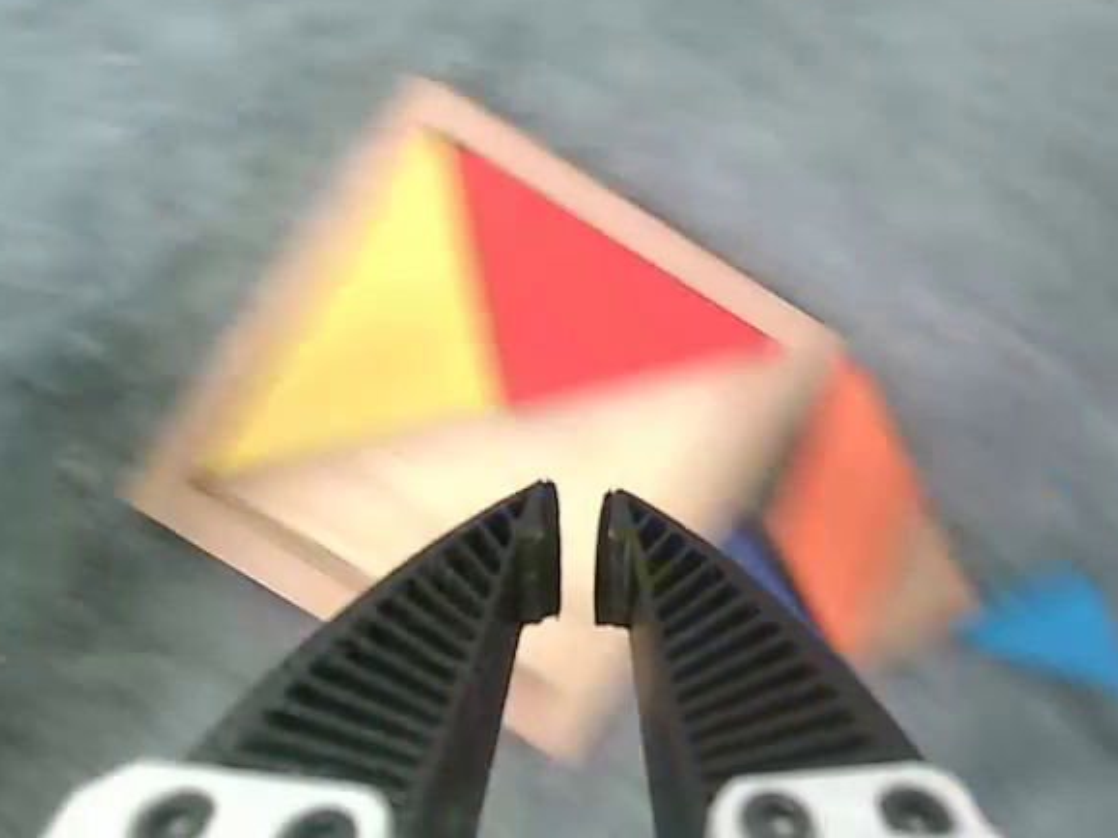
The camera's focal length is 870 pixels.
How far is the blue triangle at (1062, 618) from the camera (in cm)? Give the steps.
True span ~ 2.7 cm
Endpoints: (1045, 673), (1078, 572)
Span in pixels = sqrt((1078 - 1045)**2 + (673 - 572)**2) = 106 px
Distance = focal length * true span / span in pixels = 870 * 2.7 / 106 = 22.2 cm
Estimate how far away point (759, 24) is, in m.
0.230
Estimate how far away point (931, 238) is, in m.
0.227
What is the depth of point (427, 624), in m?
0.095
